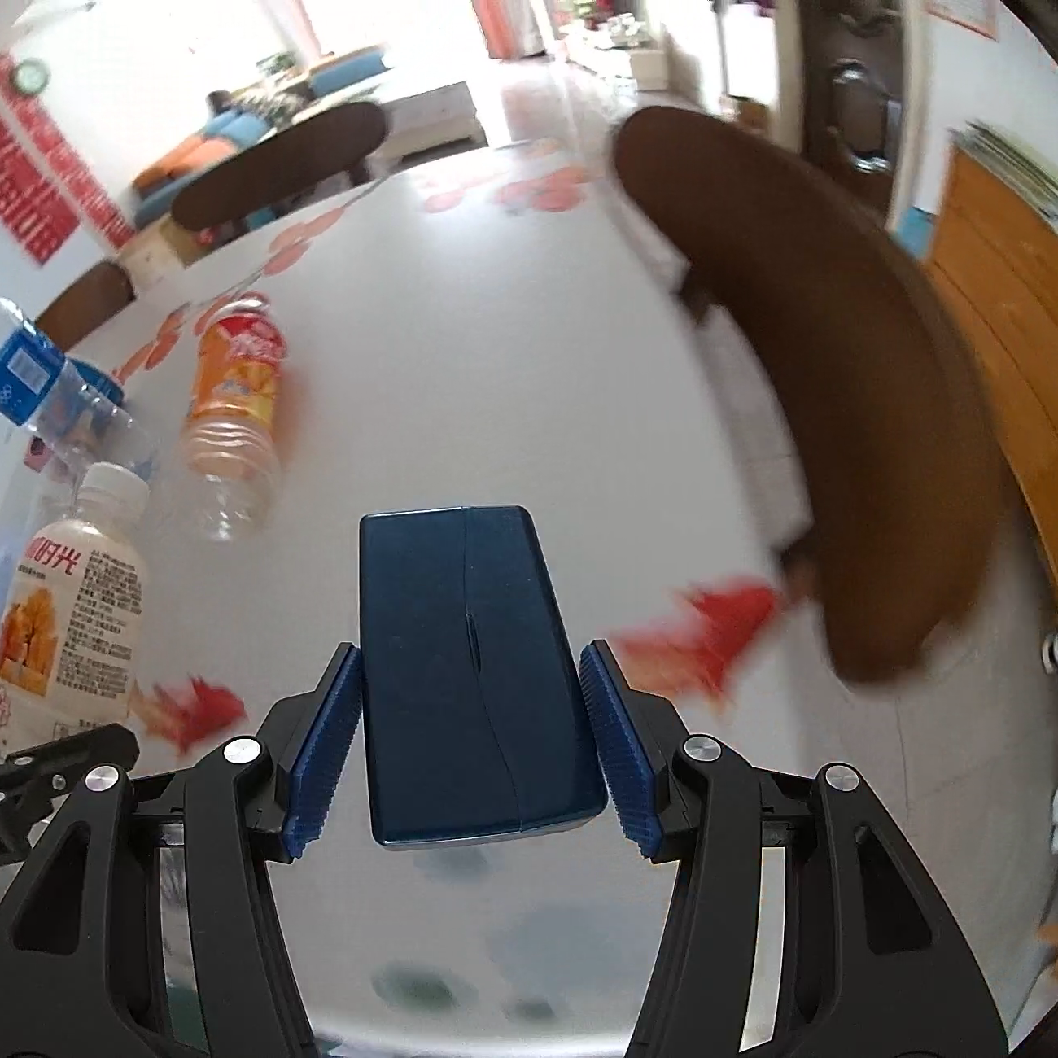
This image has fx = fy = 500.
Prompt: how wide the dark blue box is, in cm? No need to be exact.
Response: It's about 5 cm across.

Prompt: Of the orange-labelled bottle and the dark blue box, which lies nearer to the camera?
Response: The dark blue box, it seems.

